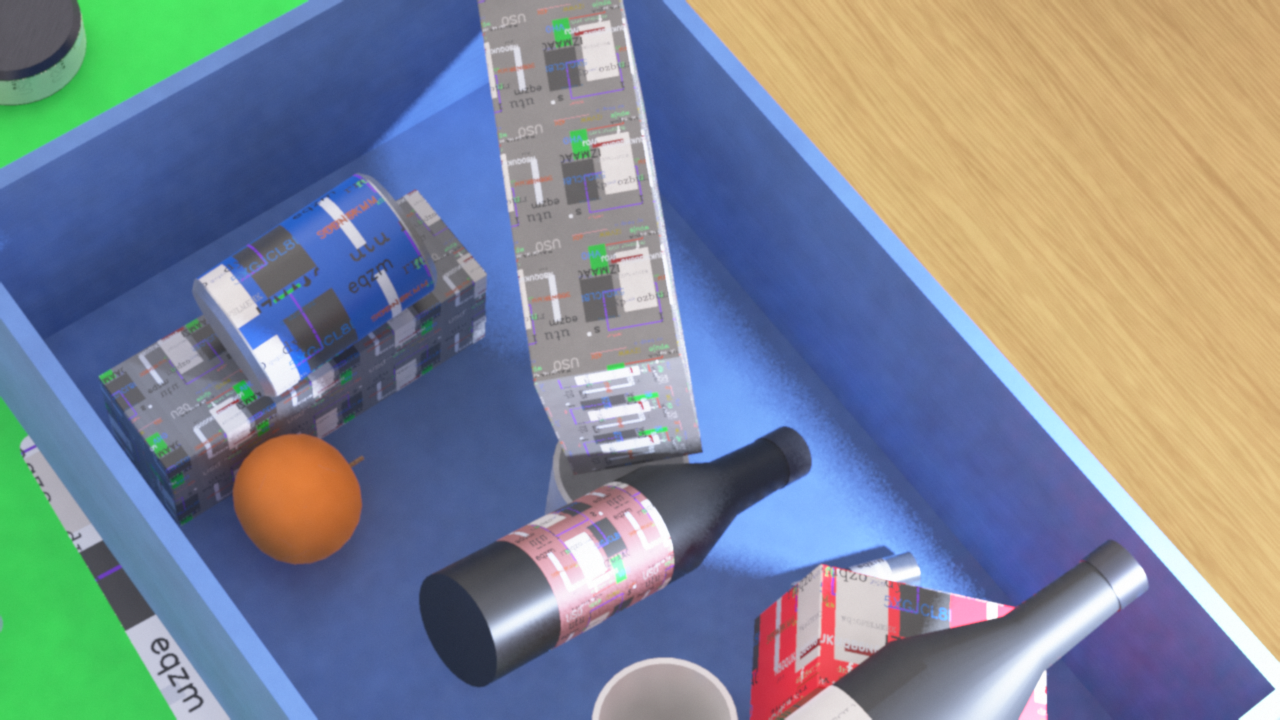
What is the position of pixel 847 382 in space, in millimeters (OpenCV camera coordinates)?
(119, 13, 1324)

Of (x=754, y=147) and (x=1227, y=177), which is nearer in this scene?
(x=754, y=147)

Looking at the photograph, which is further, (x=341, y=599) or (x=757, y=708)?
(x=341, y=599)

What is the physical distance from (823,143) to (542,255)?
124.1 cm

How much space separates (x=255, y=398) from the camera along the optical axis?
1231 mm

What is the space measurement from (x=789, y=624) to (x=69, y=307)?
17.93 inches

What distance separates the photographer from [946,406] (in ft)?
4.062

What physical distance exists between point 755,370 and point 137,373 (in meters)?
0.356

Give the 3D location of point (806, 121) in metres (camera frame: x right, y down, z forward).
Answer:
(0.167, -0.239, 2.311)

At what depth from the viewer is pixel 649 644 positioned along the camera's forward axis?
1.267 m

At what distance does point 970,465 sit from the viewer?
125.2 centimetres

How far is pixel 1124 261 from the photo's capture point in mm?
2273

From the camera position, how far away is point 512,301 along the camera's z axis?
1.355 metres

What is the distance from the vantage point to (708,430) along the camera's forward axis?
1.330 m

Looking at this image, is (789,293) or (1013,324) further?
(1013,324)

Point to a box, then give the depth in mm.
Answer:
(589, 232), 1094 mm

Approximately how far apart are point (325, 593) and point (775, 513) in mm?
257

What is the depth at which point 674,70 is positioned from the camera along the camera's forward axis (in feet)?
4.241
